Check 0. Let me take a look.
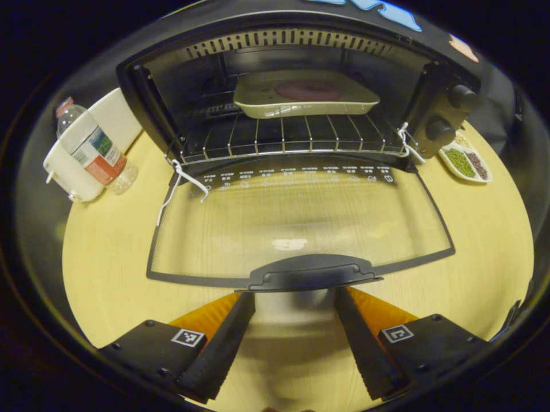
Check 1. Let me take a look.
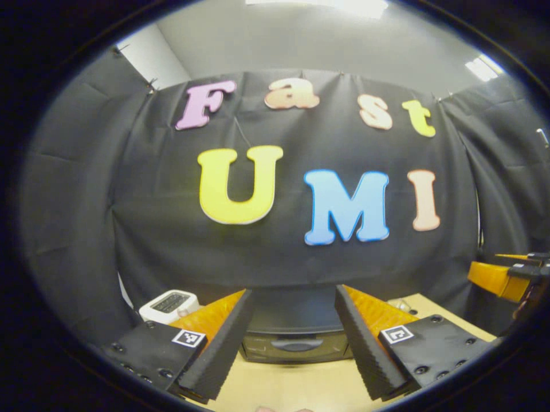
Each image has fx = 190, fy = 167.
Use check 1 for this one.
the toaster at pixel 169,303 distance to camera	0.45 m.
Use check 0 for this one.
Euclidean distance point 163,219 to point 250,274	0.14 m.
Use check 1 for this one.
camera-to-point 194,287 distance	0.72 m.
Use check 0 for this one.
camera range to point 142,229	0.20 m.
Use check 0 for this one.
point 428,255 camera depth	0.14 m.
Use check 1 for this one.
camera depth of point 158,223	0.71 m.
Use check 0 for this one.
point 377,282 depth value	0.14 m.
